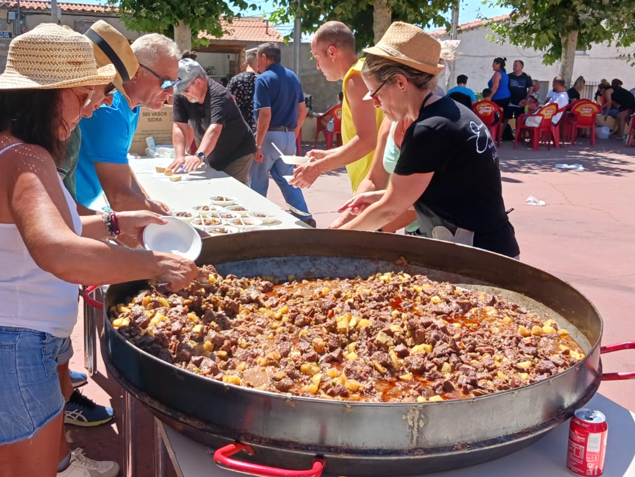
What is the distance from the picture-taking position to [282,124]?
7.52 meters

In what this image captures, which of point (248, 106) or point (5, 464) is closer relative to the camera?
point (5, 464)

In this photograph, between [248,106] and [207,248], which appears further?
[248,106]

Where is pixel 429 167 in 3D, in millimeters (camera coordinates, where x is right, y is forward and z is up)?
(474, 2936, 301)

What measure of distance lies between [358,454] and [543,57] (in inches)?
816

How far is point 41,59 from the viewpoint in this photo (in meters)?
1.93

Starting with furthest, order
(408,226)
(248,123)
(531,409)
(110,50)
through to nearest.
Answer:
(248,123), (408,226), (110,50), (531,409)

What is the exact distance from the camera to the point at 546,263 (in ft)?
24.2

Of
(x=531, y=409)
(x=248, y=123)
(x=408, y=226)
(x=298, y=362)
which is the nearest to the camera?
(x=531, y=409)

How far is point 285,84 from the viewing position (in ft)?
24.2

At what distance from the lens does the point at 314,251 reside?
3.20 meters

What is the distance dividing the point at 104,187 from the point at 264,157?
4112 millimetres

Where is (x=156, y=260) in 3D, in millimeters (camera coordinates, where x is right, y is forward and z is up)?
(-459, 1954, -61)

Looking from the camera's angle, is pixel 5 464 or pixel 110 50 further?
pixel 110 50

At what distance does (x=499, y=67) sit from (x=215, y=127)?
12.3 meters

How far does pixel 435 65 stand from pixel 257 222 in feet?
5.61

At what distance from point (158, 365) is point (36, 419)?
49 cm

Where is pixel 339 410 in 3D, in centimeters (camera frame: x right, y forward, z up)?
(5, 162, -39)

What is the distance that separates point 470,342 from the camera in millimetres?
2329

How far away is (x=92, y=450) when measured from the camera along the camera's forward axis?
358 cm

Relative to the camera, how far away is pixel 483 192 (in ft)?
9.96

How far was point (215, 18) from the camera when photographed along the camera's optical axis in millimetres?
12835

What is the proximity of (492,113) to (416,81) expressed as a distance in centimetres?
1407
